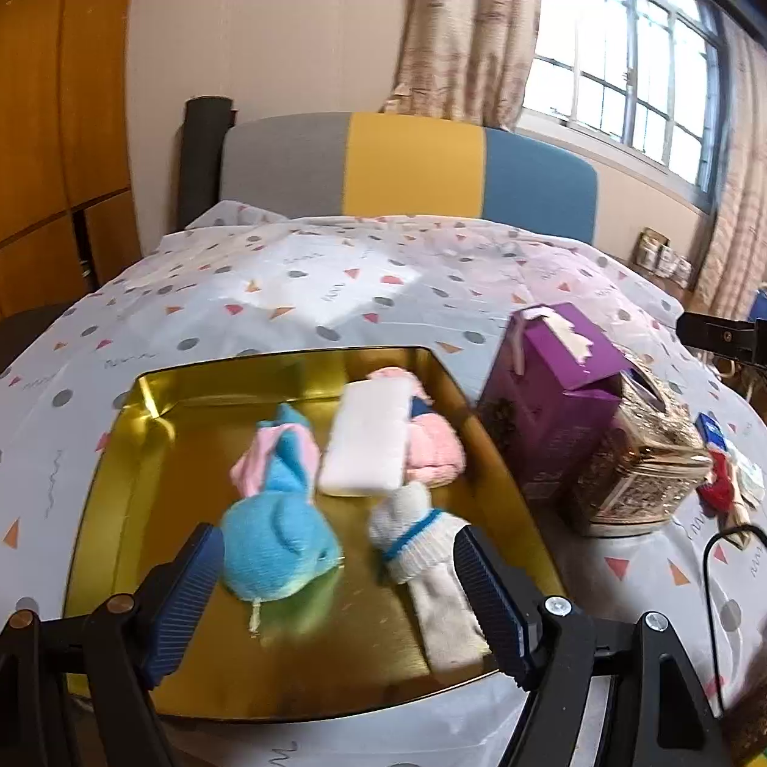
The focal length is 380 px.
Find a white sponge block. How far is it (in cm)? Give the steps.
Position in the image: (369, 433)
Opposite edges: (331, 431), (407, 442)
Size in pixels = sqrt((407 - 331)**2 + (442 - 431)**2) = 77 px
Physical size ~ 5.9 cm
Depth = focal length * physical size / size in pixels = 380 * 5.9 / 77 = 29.1 cm
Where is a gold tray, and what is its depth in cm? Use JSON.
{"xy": [338, 648], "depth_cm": 19.8}
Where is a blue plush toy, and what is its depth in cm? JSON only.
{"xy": [280, 543], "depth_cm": 17.8}
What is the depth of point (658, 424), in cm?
20.7
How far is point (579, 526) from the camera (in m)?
0.252
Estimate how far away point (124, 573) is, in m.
0.225
